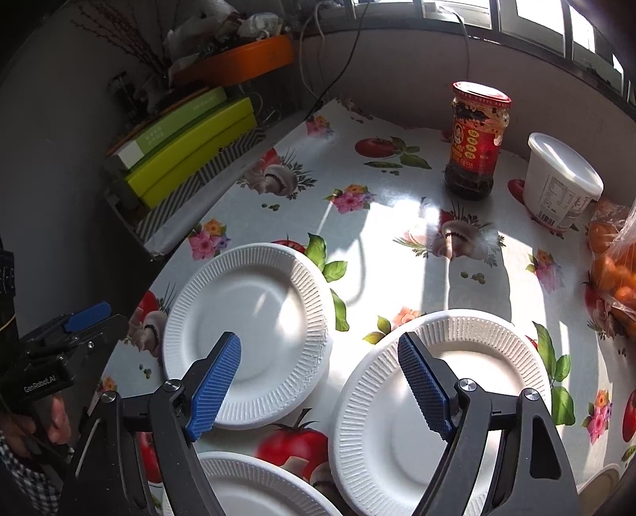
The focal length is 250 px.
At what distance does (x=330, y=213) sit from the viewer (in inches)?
10.83

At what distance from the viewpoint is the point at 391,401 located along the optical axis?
0.484 feet

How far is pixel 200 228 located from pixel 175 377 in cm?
17.9

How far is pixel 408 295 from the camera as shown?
200 mm

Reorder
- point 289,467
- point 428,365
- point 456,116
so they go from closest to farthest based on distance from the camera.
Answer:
point 428,365 < point 289,467 < point 456,116

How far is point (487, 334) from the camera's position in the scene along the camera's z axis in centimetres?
14.8

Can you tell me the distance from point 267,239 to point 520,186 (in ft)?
1.192

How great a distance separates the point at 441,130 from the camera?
1.174ft

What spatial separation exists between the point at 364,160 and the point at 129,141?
41.2cm

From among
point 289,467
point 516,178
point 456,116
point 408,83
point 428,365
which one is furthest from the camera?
point 408,83

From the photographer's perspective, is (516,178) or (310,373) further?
(516,178)

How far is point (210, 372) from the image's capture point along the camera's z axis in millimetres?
81

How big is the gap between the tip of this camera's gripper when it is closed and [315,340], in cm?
5.5

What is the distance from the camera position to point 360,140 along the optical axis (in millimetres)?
366

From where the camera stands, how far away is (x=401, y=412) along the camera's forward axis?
146 millimetres

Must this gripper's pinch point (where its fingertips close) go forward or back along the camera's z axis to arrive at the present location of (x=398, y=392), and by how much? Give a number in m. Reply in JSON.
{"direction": "forward", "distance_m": 0.020}

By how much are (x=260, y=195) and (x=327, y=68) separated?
356mm

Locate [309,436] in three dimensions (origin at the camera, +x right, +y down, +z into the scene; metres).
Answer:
(-0.006, 0.125, 0.152)

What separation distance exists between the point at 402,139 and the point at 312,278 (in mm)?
308

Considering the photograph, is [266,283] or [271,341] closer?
[271,341]

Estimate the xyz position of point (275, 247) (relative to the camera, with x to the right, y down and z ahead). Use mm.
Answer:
(-41, -22, 234)

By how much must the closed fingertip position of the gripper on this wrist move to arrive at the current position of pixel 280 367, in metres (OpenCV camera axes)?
(-0.031, 0.043, 0.057)

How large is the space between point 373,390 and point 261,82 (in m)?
0.565

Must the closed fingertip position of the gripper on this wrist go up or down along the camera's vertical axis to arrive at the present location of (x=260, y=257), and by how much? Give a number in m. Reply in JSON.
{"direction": "up", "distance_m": 0.048}

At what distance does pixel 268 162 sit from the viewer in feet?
1.051

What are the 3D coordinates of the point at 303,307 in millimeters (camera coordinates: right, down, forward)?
(-12, 32, 204)
